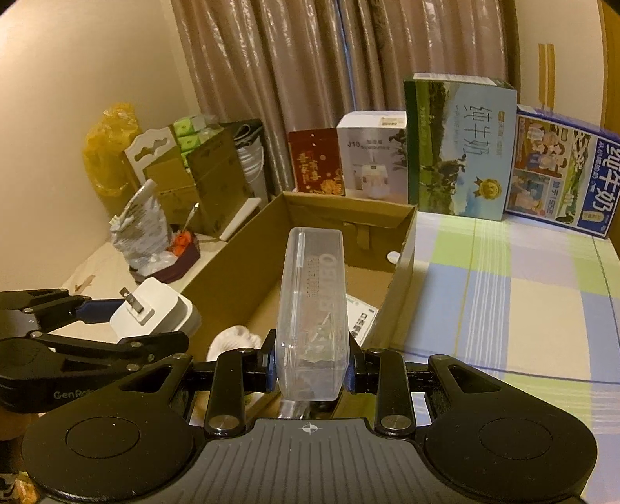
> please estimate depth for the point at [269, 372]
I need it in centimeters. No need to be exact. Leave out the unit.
9
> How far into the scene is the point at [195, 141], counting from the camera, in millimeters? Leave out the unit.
1290
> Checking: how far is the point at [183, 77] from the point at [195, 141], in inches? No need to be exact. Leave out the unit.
30
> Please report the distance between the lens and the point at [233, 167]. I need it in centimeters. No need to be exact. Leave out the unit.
137
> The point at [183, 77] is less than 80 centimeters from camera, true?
no
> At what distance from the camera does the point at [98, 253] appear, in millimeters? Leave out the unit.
1330
